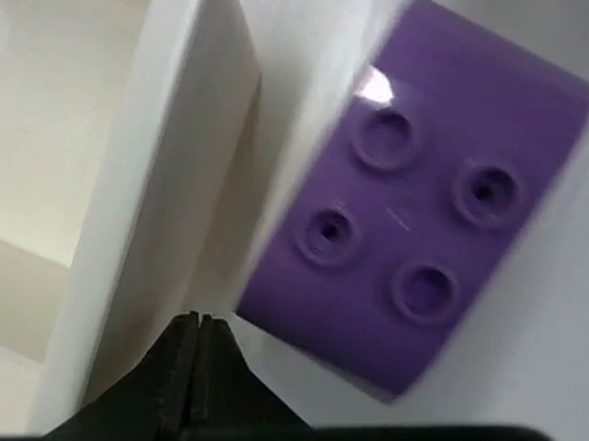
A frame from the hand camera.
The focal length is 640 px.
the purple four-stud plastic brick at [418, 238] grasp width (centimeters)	3.0
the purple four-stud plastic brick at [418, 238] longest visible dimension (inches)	2.2
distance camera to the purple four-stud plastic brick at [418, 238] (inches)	3.6
